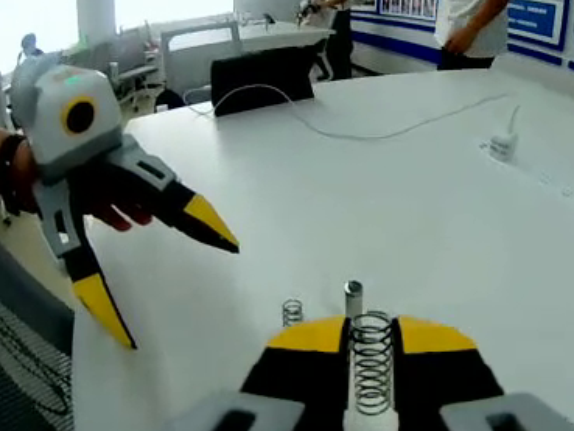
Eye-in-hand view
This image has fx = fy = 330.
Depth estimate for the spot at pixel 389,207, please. 356mm
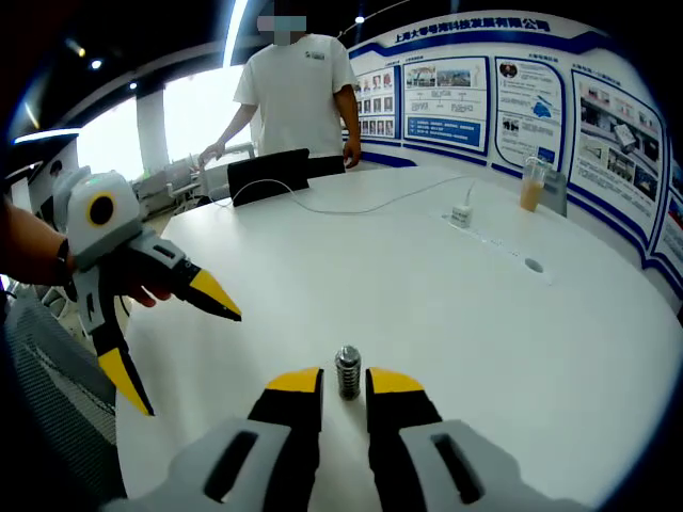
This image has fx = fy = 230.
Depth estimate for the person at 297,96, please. 710mm
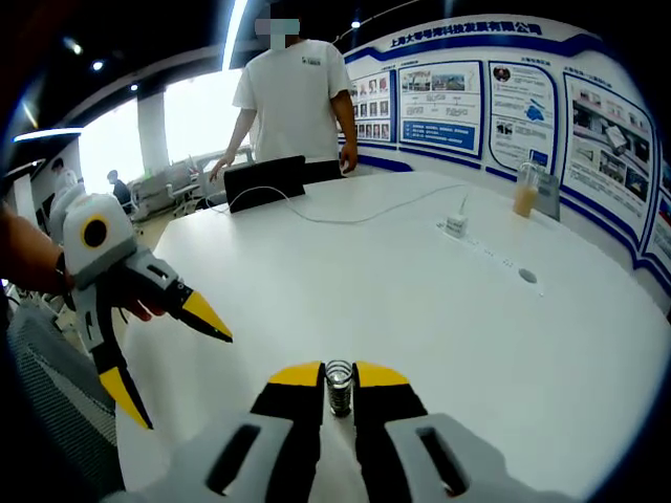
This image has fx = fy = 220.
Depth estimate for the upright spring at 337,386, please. 114mm
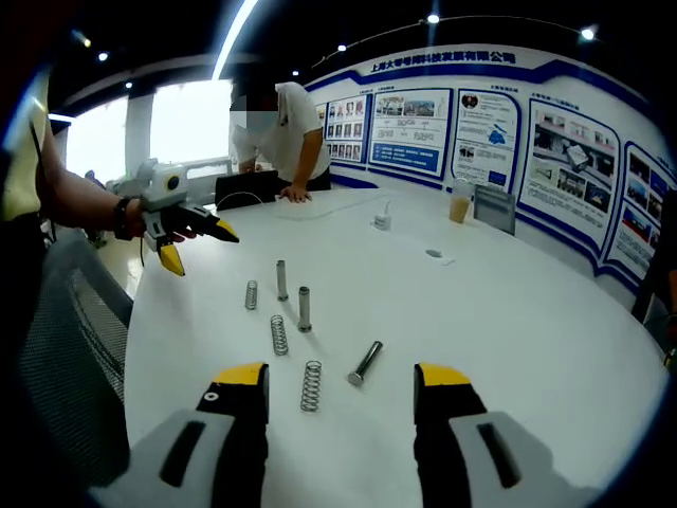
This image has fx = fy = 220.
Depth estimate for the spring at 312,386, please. 188mm
